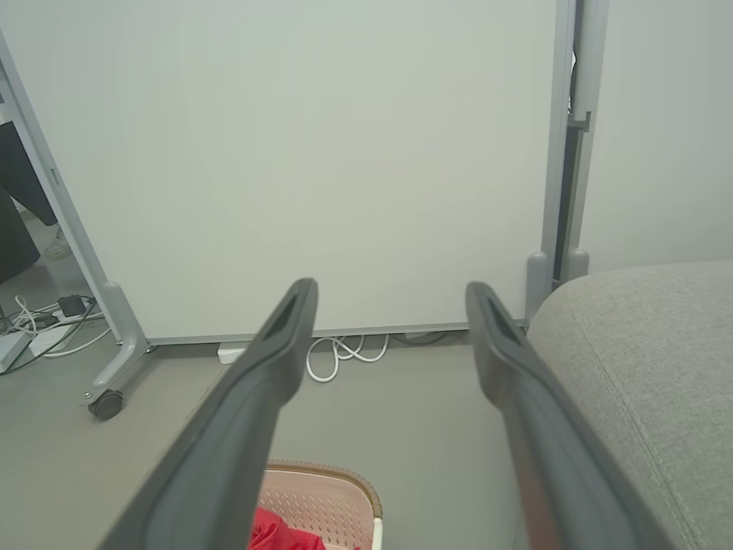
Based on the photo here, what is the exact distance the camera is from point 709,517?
0.190 metres

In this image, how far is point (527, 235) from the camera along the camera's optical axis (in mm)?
710

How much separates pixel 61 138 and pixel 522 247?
36.47 inches

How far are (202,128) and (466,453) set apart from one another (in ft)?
2.447

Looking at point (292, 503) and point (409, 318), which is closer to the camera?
point (292, 503)

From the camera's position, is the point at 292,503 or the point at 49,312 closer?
the point at 292,503

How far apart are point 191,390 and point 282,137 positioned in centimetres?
60.2

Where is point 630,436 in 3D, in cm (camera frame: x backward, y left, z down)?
(-25.7, -19.4, 11.9)

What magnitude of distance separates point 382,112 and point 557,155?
319mm

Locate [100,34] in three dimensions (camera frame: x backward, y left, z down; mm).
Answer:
(-647, 456, -411)

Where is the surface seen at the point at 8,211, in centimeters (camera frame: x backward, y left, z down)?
(-172.0, 159.9, -28.2)

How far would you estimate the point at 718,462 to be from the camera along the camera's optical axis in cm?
20.8

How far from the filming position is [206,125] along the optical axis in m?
0.696

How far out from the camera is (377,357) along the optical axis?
2.906 feet

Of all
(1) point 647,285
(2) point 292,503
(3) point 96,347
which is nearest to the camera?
(1) point 647,285

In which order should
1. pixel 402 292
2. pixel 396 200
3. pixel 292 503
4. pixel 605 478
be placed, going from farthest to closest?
pixel 402 292 → pixel 396 200 → pixel 292 503 → pixel 605 478

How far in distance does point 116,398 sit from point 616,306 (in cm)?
96.8

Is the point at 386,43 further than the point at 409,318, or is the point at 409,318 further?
the point at 409,318

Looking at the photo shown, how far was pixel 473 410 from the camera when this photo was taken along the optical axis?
2.318 feet

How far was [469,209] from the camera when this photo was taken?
702mm

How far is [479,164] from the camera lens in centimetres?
66.2

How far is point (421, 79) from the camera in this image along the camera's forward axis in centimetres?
61.2

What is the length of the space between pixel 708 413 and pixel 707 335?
0.089 meters
